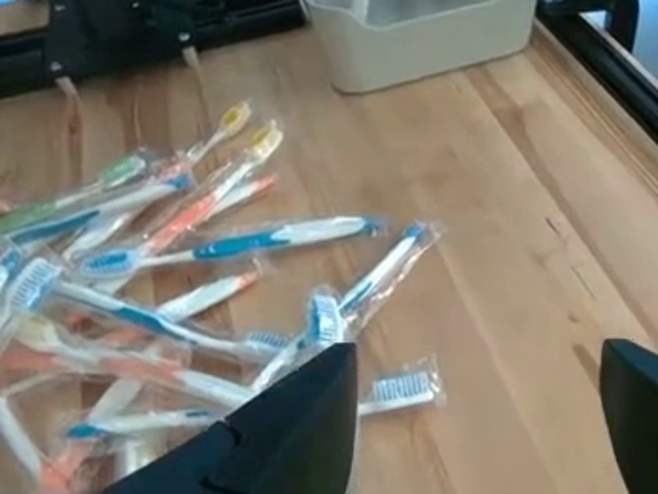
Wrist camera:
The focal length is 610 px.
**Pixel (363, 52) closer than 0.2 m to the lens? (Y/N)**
N

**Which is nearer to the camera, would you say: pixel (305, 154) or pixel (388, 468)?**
Pixel (388, 468)

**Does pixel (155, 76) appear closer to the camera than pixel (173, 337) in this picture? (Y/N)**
N

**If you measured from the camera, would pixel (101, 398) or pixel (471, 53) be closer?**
Pixel (101, 398)

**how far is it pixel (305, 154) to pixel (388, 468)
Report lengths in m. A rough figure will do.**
0.25 m

